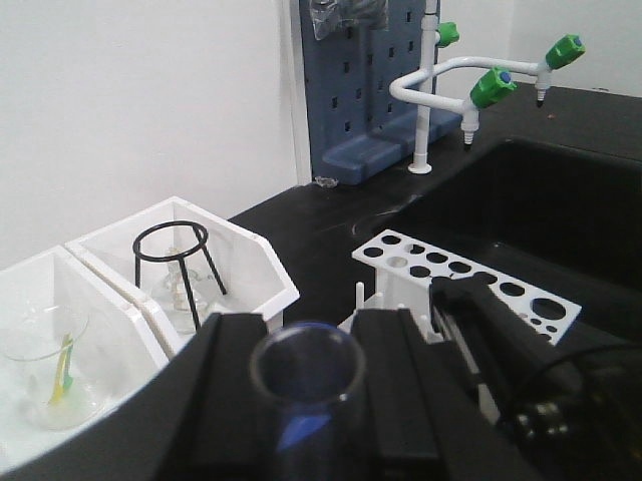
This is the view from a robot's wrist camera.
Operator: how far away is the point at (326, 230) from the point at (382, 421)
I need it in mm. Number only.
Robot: 717
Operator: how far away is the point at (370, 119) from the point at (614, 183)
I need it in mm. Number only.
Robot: 471
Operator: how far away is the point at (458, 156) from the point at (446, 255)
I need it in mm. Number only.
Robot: 514
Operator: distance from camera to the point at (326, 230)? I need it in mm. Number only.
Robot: 803
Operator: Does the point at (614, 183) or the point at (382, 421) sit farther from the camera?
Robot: point at (614, 183)
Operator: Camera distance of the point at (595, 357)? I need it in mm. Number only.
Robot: 172
